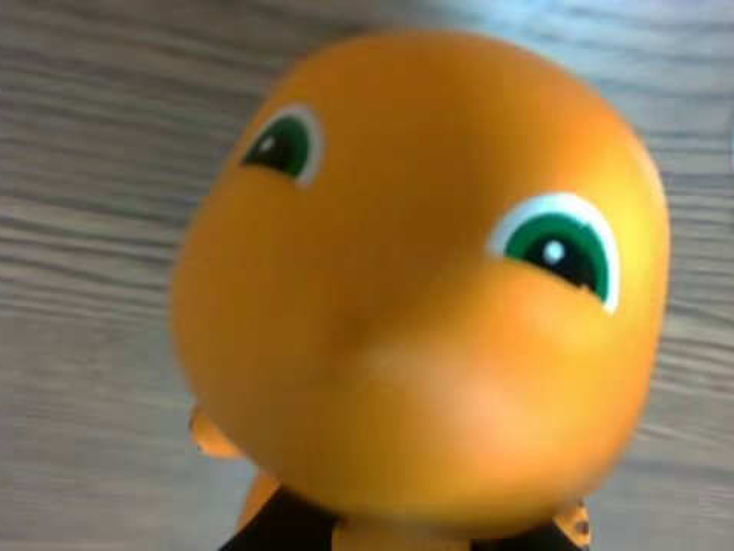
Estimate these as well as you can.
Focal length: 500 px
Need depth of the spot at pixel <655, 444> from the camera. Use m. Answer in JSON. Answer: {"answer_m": 0.186}
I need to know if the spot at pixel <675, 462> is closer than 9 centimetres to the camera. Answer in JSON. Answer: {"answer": false}
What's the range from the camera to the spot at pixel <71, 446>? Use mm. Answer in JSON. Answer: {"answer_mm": 196}
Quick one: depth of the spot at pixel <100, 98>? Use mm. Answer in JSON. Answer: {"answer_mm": 129}
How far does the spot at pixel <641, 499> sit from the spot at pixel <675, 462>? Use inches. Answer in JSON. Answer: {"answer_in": 1.0}
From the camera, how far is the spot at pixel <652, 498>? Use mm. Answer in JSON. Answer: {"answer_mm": 204}
